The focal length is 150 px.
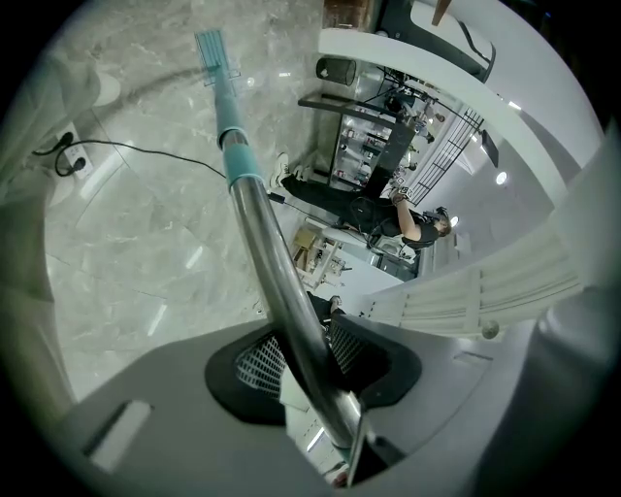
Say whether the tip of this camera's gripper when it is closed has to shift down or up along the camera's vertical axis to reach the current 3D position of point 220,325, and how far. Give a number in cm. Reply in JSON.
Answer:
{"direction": "down", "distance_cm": 83.2}

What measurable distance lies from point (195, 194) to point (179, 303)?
708 mm

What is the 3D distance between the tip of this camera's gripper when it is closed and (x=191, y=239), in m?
0.879

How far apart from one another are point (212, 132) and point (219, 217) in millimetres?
486

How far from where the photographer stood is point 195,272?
79.4 centimetres

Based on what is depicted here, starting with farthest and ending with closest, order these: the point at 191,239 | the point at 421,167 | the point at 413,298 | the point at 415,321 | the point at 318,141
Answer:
the point at 421,167 > the point at 413,298 > the point at 415,321 > the point at 318,141 > the point at 191,239

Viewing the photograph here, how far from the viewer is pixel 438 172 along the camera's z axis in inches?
200.35

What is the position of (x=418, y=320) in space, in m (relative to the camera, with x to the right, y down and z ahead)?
(2.210, 1.502, 2.417)

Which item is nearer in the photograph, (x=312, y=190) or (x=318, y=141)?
(x=312, y=190)

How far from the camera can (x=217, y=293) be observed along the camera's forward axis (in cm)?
113.0

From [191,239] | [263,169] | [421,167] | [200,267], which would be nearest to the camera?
[191,239]

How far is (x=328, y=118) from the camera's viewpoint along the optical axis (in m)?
1.266

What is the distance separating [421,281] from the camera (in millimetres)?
2667

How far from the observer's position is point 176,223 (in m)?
0.550

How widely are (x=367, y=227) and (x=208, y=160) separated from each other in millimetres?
1111

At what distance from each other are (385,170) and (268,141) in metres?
0.896

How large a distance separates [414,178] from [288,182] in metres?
7.783

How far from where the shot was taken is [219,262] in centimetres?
99.8

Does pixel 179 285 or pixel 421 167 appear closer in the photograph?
pixel 179 285

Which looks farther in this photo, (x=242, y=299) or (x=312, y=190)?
(x=242, y=299)

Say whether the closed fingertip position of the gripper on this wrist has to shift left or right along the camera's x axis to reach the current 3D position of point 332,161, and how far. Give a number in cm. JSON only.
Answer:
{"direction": "right", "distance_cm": 19.7}

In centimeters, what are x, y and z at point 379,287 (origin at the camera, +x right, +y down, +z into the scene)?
(253.2, 147.5, 497.4)

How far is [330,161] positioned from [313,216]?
119.5cm

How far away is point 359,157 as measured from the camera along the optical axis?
125.5 centimetres

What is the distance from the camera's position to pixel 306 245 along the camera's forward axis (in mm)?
2639

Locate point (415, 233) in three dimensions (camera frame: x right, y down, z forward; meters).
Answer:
(0.728, -0.099, 0.887)

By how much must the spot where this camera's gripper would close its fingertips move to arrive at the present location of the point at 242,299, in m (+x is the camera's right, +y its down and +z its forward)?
(-0.857, 0.589, 1.550)
